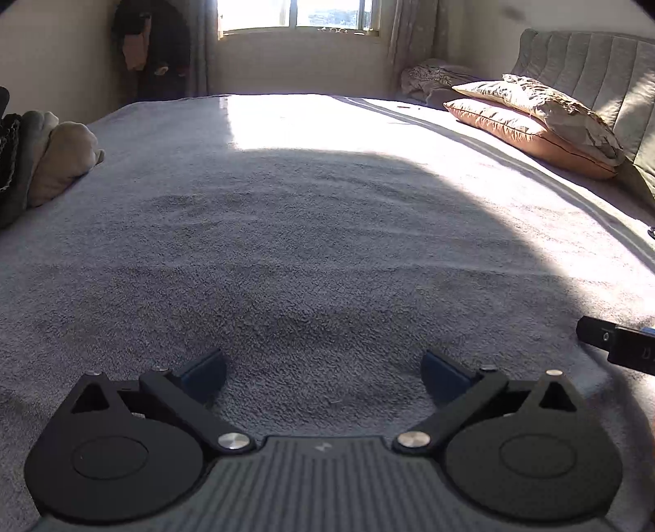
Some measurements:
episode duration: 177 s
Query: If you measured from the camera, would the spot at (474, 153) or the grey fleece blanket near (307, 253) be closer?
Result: The grey fleece blanket near (307, 253) is the nearer one.
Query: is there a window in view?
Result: Yes, at the top.
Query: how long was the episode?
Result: The episode lasted 177 s.
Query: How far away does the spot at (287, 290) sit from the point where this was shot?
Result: Depth: 18.5 cm.
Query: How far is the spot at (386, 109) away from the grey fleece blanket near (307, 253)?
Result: They're about 106.0 cm apart.
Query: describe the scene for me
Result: A bed covered in a plush grey blanket fills most of the view, partly lit by sunlight and partly in shadow. Pillows are stacked by a padded headboard on the right, and some folded soft items sit on the left edge. The black gripper is at the bottom, with nothing between its jaws.
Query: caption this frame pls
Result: A black gripper faces a sunlit bed with a grey cover and pillows by the headboard.
